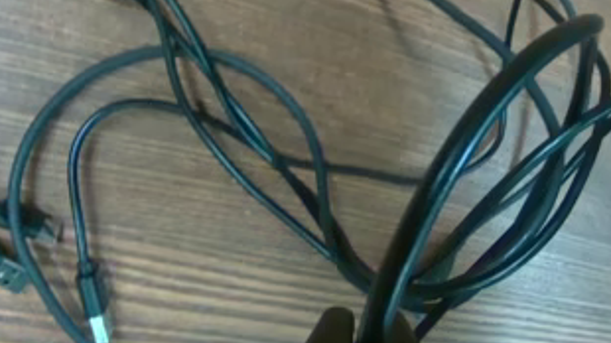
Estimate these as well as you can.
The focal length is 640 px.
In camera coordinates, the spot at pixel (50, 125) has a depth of 249 millimetres.
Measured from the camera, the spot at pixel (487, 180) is 331 millimetres away.
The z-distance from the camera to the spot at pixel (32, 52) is 245 millimetres.
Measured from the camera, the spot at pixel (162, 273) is 270 millimetres away.
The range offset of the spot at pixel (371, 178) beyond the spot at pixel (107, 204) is 42 millimetres.
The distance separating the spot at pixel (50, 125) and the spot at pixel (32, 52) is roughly 28 millimetres.
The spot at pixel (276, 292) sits 290 millimetres from the camera.
